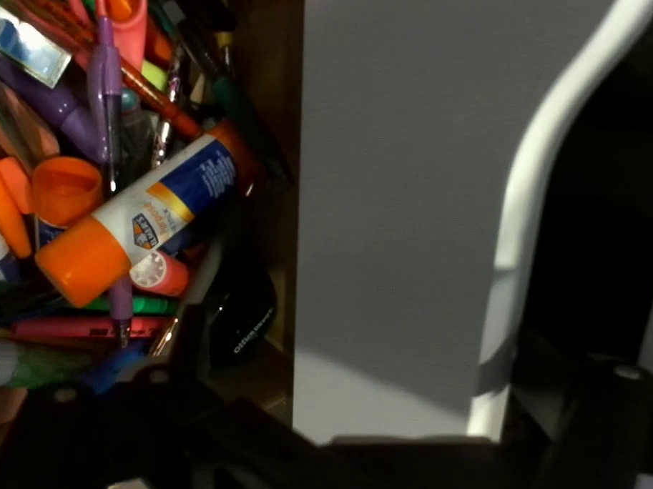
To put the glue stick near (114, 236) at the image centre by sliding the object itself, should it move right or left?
right

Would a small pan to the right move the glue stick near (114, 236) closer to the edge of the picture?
yes

